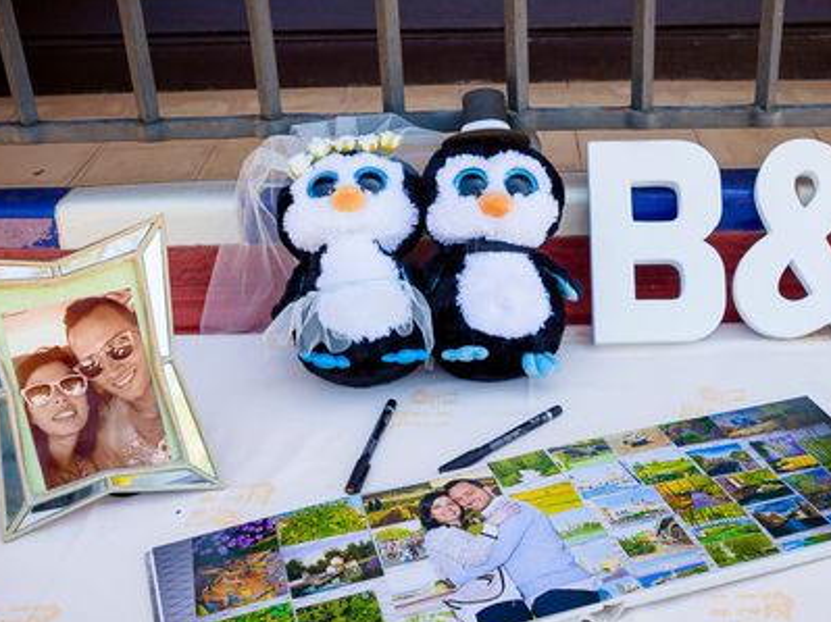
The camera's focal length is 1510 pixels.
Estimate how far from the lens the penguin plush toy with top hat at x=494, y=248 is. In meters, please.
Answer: From where the picture was taken, the penguin plush toy with top hat at x=494, y=248 is about 1.45 m away.
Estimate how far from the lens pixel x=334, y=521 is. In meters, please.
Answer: From where the picture was taken, pixel x=334, y=521 is about 1.25 m away.
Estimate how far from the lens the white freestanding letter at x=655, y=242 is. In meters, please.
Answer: From where the picture was taken, the white freestanding letter at x=655, y=242 is about 1.52 m away.
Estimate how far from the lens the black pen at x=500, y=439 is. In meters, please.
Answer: From where the picture was taken, the black pen at x=500, y=439 is about 1.35 m away.
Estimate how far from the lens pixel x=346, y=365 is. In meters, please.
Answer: From where the picture was taken, pixel x=346, y=365 is about 1.41 m away.
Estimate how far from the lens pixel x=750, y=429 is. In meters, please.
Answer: From where the picture was taken, pixel x=750, y=429 is about 1.36 m away.
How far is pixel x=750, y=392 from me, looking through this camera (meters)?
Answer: Pixel x=750, y=392 appears at a camera distance of 1.44 m.
